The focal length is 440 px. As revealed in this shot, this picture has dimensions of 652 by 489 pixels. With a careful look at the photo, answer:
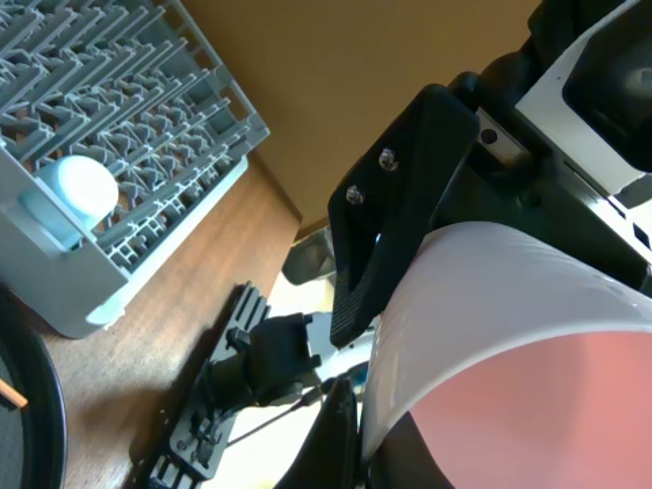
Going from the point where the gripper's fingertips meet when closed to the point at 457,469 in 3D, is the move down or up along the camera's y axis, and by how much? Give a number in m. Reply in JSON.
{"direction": "down", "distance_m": 0.027}

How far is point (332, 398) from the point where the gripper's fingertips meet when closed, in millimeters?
16

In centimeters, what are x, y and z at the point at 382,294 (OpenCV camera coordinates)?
(1.6, 1.4, 12.4)

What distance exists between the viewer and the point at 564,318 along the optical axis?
0.07 meters

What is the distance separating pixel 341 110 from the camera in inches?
33.62

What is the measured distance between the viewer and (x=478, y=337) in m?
0.07

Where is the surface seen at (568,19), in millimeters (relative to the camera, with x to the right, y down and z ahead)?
(101, -94, 173)

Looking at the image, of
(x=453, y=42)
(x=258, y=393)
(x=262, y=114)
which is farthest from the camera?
(x=262, y=114)

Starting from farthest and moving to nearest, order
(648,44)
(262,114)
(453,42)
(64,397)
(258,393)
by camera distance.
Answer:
(262,114) → (453,42) → (258,393) → (64,397) → (648,44)

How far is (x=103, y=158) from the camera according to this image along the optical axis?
0.56m

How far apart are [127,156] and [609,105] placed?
0.57 meters

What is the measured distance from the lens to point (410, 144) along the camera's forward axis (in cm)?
13.5

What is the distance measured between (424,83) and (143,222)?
53.2cm

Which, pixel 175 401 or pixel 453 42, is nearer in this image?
pixel 175 401

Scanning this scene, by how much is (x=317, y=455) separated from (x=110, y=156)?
590mm

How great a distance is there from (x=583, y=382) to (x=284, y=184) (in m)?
0.89

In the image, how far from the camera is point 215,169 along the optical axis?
77.2cm

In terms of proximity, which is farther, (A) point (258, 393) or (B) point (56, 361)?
(A) point (258, 393)

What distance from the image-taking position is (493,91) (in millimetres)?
154

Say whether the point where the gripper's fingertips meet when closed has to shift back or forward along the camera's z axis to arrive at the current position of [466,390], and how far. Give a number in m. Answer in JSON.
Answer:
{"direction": "forward", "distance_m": 0.026}

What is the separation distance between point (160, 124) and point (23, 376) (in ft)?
1.38

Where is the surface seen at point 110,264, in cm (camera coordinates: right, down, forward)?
(-18.4, 1.7, 39.7)

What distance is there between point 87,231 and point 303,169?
1.965ft

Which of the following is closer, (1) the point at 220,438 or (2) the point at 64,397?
(2) the point at 64,397

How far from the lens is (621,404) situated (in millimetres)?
106

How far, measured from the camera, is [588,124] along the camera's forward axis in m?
0.14

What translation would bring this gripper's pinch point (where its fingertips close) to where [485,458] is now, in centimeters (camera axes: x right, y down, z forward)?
(3.7, 2.6, 2.4)
